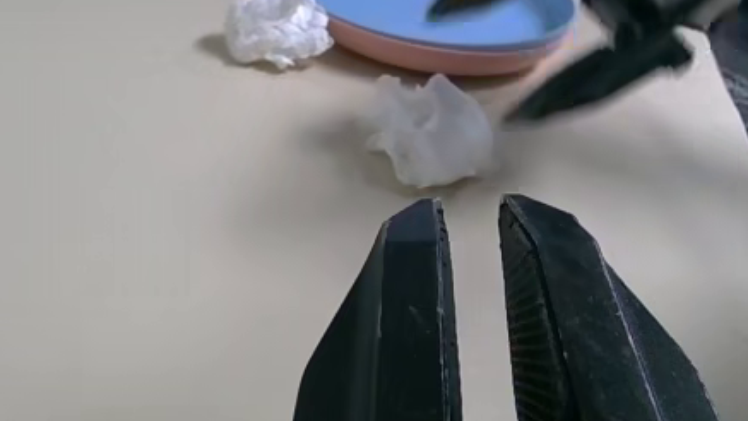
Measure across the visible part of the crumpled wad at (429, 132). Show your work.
Physical size ~ 5.0 cm
Edge pixels: (428, 79), (431, 187)
Size in the image = sqrt((431 - 428)**2 + (187 - 79)**2) = 108 px
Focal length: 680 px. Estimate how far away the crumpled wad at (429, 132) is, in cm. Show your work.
Depth = focal length * physical size / size in the image = 680 * 5.0 / 108 = 31.5 cm
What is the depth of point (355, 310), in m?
0.072
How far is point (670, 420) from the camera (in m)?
0.060
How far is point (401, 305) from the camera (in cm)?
7.1
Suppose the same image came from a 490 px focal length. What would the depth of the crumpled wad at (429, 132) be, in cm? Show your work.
Depth = focal length * physical size / size in the image = 490 * 5.0 / 108 = 22.7 cm
